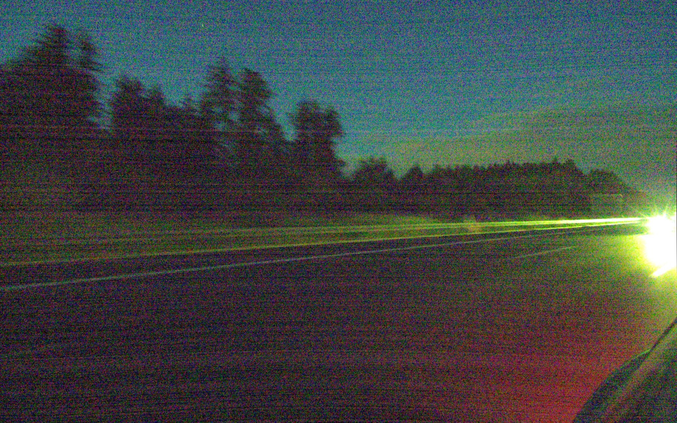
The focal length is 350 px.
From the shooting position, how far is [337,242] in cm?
1607

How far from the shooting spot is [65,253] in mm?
9916

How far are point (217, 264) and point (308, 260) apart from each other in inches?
99.1

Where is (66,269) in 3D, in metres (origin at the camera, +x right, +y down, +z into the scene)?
(-6.29, 1.41, 8.22)

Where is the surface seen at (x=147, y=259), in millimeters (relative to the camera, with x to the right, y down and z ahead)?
(-5254, 1414, 9887)

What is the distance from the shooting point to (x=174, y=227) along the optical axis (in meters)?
13.2

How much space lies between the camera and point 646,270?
8.77 m

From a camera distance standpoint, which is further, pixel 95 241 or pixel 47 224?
pixel 47 224

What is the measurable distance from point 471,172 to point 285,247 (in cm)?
7013

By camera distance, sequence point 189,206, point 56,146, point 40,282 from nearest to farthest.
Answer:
point 40,282
point 189,206
point 56,146

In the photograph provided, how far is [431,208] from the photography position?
1260 inches

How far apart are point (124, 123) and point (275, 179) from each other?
1652 inches

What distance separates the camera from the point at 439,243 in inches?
623

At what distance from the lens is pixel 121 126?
67.1m

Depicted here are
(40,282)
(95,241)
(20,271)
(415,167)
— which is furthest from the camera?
(415,167)

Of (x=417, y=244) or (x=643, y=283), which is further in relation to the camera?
(x=417, y=244)

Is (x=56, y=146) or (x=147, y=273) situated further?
(x=56, y=146)

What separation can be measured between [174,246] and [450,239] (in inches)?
497

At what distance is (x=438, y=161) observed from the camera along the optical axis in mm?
72517

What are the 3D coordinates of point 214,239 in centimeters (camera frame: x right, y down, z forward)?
(-440, 112, 1289)

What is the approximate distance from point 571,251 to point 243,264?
1160 centimetres

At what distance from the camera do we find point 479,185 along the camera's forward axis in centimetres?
7855

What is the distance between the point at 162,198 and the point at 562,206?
68.0 meters
